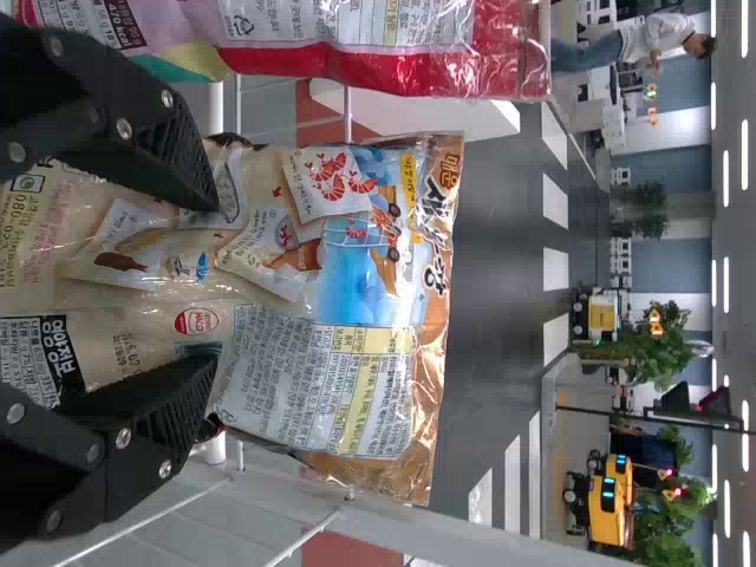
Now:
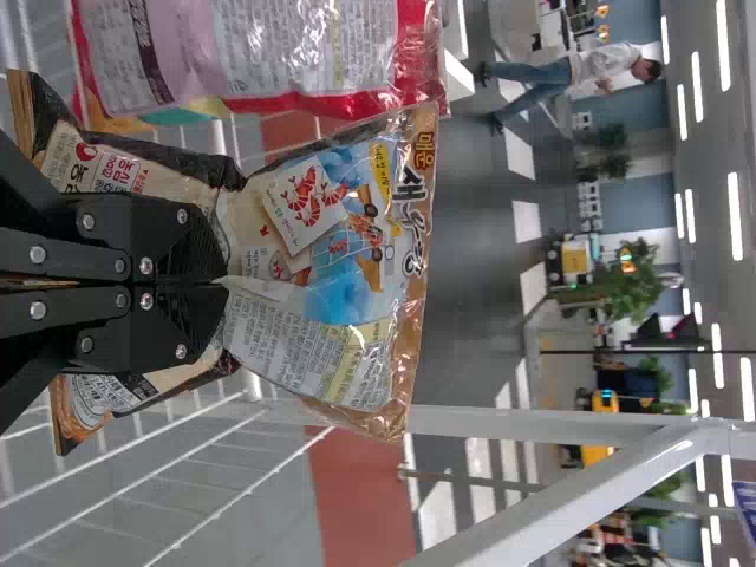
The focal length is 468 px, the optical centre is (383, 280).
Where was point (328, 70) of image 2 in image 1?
[378, 12]
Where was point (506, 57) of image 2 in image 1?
[551, 104]
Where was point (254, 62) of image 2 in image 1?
out of view
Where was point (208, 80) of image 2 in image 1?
[196, 14]
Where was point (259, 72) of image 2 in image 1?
[272, 4]
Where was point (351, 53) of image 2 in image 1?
out of view
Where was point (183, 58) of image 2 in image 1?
out of view
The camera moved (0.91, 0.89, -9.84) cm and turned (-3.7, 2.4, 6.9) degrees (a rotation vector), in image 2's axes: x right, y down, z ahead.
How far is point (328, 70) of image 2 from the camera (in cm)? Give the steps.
Match in image 1: (378, 12)
Lens distortion: small
Without the rotation = (378, 12) rotated by (3.7, -2.4, -6.9) degrees = (322, -27)
Parallax in y = -27 - 70 = -97 px
Pixels from centre = -27 - 280 = -307 px
Depth = (focal length · move down - pixels from centre · move ahead) / parallax = (468 · 0.89 - (-307) · (-9.84)) / (-97) = (416.52 - 3020.88) / (-97) = -2604.36 / (-97) = 26.8 cm
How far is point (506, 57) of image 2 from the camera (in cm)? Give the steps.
Match in image 1: (551, 104)
Lens distortion: small
Without the rotation = (551, 104) rotated by (3.7, -2.4, -6.9) degrees = (509, 53)
Parallax in y = 53 - 57 = -4 px, too small to triangulate
Depth ≈ 586.4 cm
